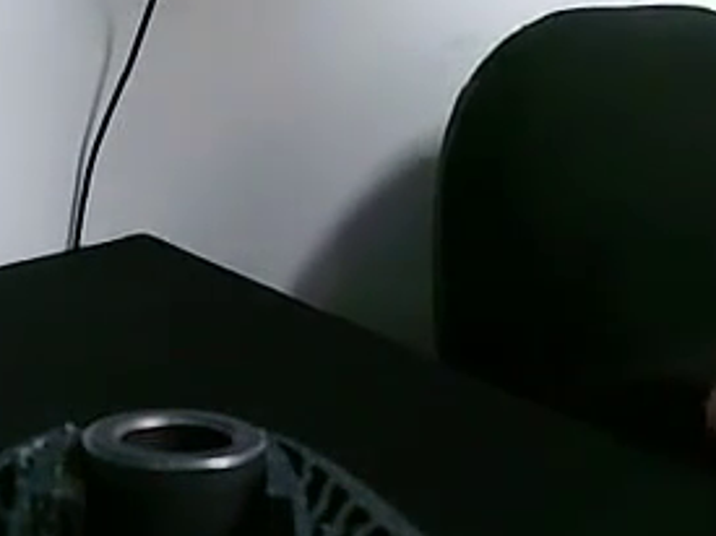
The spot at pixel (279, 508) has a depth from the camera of 4.8 in.
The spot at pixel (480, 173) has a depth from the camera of 31.4 in.
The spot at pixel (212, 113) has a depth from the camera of 28.4 in.
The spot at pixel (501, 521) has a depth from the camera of 18.1 in.
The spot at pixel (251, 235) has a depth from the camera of 31.2 in.
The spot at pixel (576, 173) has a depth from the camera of 32.7 in.
